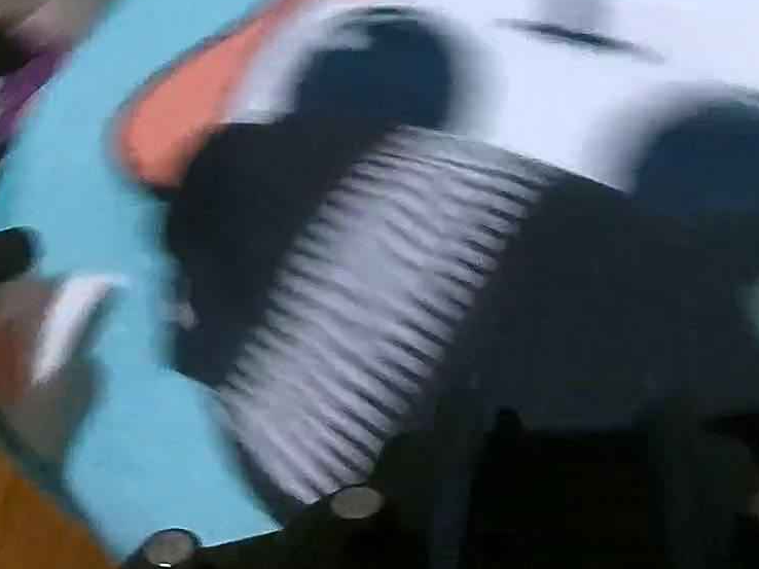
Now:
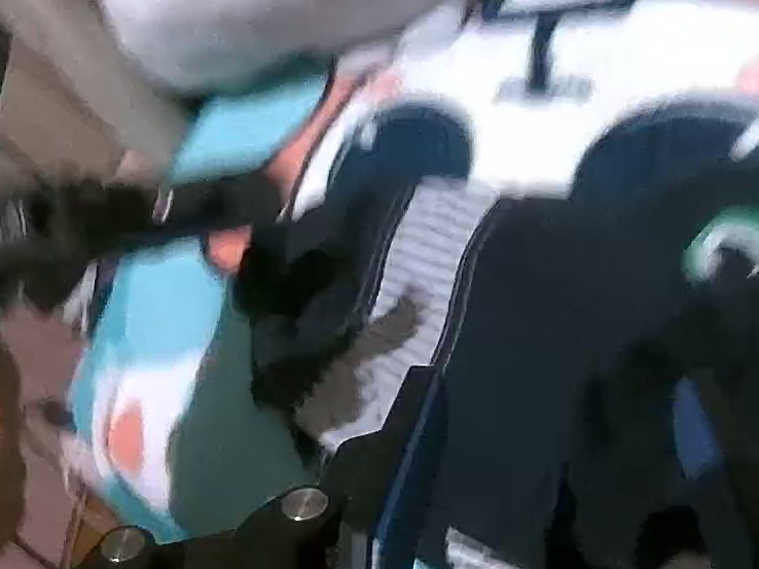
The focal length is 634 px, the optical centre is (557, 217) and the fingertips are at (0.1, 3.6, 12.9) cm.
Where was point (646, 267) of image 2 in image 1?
[727, 304]
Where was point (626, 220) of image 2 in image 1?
[702, 237]
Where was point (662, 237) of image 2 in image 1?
[745, 270]
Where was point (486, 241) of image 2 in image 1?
[522, 222]
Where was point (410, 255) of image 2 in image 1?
[412, 214]
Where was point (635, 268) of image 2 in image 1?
[713, 301]
